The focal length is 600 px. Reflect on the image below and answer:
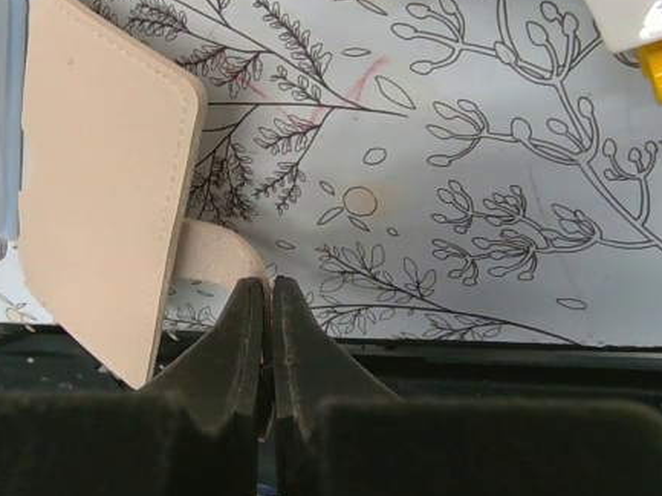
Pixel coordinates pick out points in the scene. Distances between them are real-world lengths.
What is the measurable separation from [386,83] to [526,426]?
11.7cm

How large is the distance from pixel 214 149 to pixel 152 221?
35 millimetres

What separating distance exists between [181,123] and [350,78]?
0.044 m

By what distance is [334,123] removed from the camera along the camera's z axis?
0.150 metres

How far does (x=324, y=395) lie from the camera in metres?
0.081

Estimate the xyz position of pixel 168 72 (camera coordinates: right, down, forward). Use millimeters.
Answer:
(-33, -36, 118)

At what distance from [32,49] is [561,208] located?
13.8 centimetres

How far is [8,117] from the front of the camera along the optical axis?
0.162 meters

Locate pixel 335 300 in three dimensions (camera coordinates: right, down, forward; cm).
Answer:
(0.1, 1.5, 17.9)

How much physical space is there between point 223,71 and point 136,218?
0.144ft

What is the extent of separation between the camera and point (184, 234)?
0.513 feet

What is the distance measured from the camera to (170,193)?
13.0 cm

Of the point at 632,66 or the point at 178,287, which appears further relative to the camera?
the point at 178,287

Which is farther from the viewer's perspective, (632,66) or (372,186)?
(372,186)

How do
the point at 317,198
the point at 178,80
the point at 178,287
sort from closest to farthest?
the point at 178,80 < the point at 317,198 < the point at 178,287

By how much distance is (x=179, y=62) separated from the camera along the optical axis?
0.502 feet

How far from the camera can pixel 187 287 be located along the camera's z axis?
0.195 meters

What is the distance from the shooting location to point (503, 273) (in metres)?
0.158

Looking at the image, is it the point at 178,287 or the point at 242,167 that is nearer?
the point at 242,167

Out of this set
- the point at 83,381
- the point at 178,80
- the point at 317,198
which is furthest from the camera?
the point at 83,381

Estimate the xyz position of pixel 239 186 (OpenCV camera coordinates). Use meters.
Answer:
(-0.026, -0.018, 0.168)

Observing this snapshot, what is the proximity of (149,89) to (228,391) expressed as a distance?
0.072 metres

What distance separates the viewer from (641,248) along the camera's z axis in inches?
5.67
